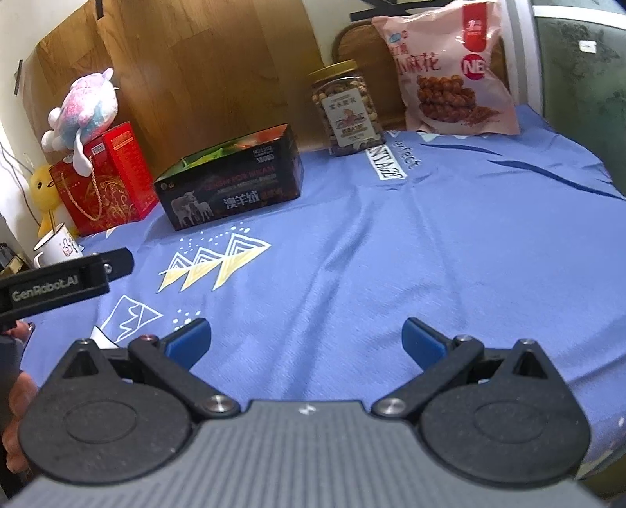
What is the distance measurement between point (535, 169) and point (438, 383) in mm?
341

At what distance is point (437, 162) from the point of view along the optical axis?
1.067ft

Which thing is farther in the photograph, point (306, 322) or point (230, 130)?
point (230, 130)

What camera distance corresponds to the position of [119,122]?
0.491 meters

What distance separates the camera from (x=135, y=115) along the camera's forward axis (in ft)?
1.594

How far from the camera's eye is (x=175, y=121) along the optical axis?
50.4 cm

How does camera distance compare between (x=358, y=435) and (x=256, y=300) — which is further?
(x=256, y=300)

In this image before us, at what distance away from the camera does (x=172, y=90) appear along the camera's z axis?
1.519 ft

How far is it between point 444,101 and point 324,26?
25.2 cm

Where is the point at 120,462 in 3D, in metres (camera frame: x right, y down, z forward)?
(-0.032, 0.036, 0.032)

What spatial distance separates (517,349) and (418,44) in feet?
1.492

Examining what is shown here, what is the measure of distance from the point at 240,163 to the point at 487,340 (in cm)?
31.7

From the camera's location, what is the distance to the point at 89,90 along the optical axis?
1.177ft

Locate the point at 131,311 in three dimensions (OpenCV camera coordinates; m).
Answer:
(-0.193, 0.065, 0.274)

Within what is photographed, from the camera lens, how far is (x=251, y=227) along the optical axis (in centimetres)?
33.3

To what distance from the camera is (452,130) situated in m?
0.390

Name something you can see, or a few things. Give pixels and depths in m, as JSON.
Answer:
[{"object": "pink snack bag", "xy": [446, 74], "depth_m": 0.335}, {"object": "dark open box", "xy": [231, 191], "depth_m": 0.362}]

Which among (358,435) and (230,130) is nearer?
(358,435)
